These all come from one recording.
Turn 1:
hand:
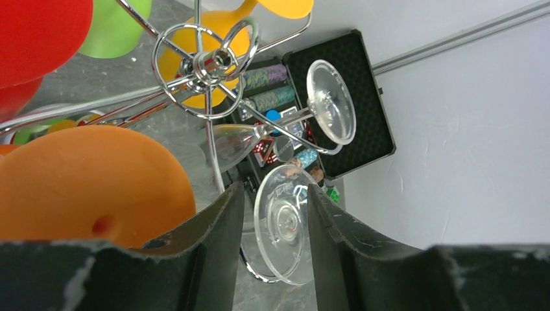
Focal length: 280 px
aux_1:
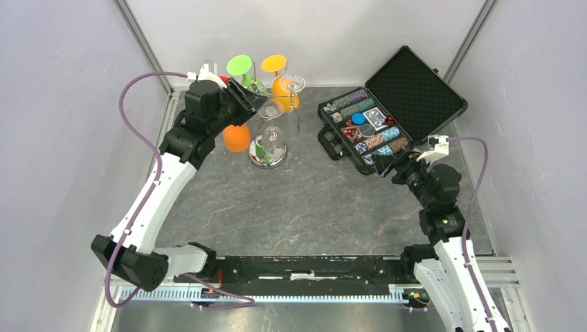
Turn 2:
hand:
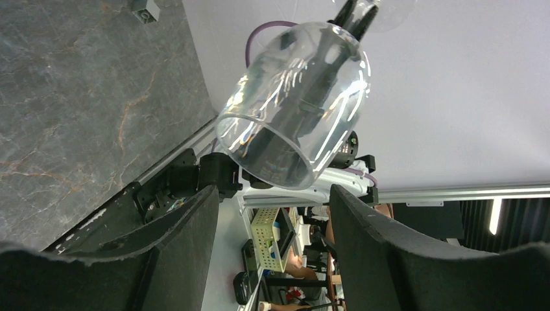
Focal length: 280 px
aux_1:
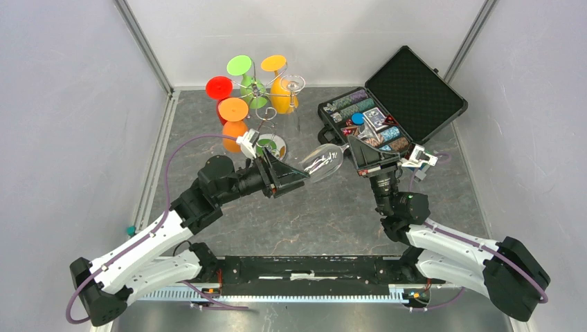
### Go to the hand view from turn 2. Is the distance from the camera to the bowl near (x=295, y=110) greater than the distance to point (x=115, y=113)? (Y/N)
N.

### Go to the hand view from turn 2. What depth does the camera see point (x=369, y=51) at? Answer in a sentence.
Along the camera's viewing axis, point (x=369, y=51) is 665 millimeters out.

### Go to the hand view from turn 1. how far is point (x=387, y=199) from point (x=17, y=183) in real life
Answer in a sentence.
Between point (x=17, y=183) and point (x=387, y=199), the distance is 856 millimeters.

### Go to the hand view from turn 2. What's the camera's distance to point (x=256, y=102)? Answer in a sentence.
From the lens, point (x=256, y=102) is about 150 millimeters away.

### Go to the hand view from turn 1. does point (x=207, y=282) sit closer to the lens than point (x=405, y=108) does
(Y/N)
Y.

